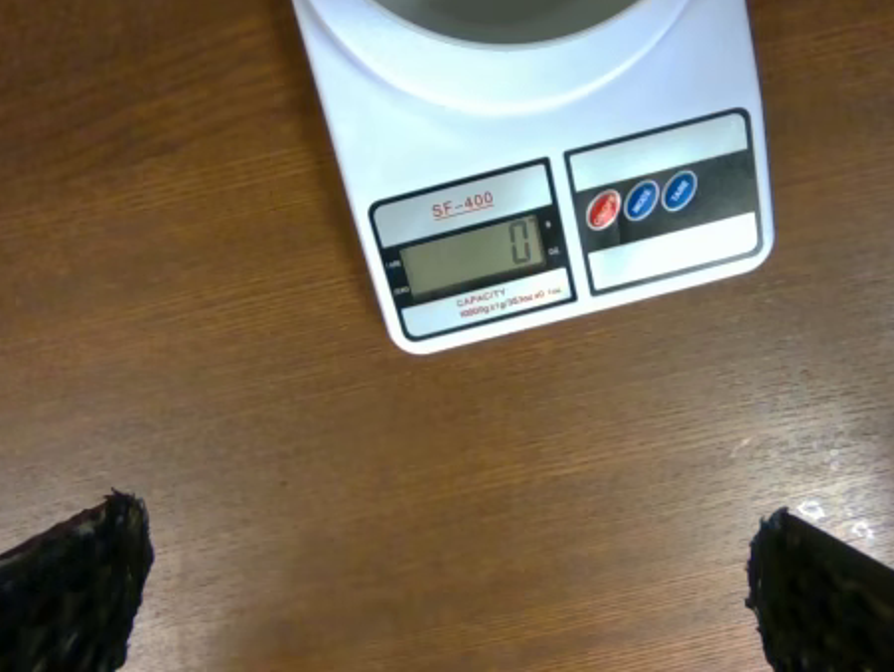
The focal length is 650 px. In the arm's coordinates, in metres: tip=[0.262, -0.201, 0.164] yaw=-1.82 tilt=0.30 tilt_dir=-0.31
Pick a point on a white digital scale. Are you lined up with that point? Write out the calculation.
White digital scale: at (537, 78)
Spot straight below the gripper: (452, 340)
Offset right in the picture ≈ 0.029 m
Offset up in the picture ≈ 0.094 m
Picture right, in the arm's axes = (cos(yaw), sin(yaw)) = (cos(-1.82), sin(-1.82)) = (-0.247, -0.969)
Picture up, in the arm's axes = (-sin(yaw), cos(yaw)) = (0.969, -0.247)
Move = offset right × picture right + offset up × picture up = 0.029 × (-0.247, -0.969) + 0.094 × (0.969, -0.247) = (0.084, -0.051) m
Target = tip + move = (0.262, -0.201) + (0.084, -0.051) = (0.346, -0.252) m
Length of the move = √(0.084² + (-0.051)²) = 0.098 m
Lined up (within 0.02 m)? 0.098 ≥ 0.02, so no
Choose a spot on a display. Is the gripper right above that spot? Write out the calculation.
Display: at (481, 253)
Spot straight below the gripper: (452, 340)
Offset right in the picture ≈ 0.011 m
Offset up in the picture ≈ 0.034 m
Picture right, in the arm's axes = (cos(yaw), sin(yaw)) = (cos(-1.82), sin(-1.82)) = (-0.247, -0.969)
Picture up, in the arm's axes = (-sin(yaw), cos(yaw)) = (0.969, -0.247)
Move = offset right × picture right + offset up × picture up = 0.011 × (-0.247, -0.969) + 0.034 × (0.969, -0.247) = (0.030, -0.019) m
Target = tip + move = (0.262, -0.201) + (0.030, -0.019) = (0.292, -0.220) m
Length of the move = √(0.030² + (-0.019)²) = 0.036 m
Lined up (within 0.02 m)? 0.036 ≥ 0.02, so no
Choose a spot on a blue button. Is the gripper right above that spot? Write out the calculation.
Blue button: at (680, 191)
Spot straight below the gripper: (452, 340)
Offset right in the picture ≈ 0.084 m
Offset up in the picture ≈ 0.058 m
Picture right, in the arm's axes = (cos(yaw), sin(yaw)) = (cos(-1.82), sin(-1.82)) = (-0.247, -0.969)
Picture up, in the arm's axes = (-sin(yaw), cos(yaw)) = (0.969, -0.247)
Move = offset right × picture right + offset up × picture up = 0.084 × (-0.247, -0.969) + 0.058 × (0.969, -0.247) = (0.035, -0.096) m
Target = tip + move = (0.262, -0.201) + (0.035, -0.096) = (0.297, -0.297) m
Length of the move = √(0.035² + (-0.096)²) = 0.102 m
Lined up (within 0.02 m)? 0.102 ≥ 0.02, so no
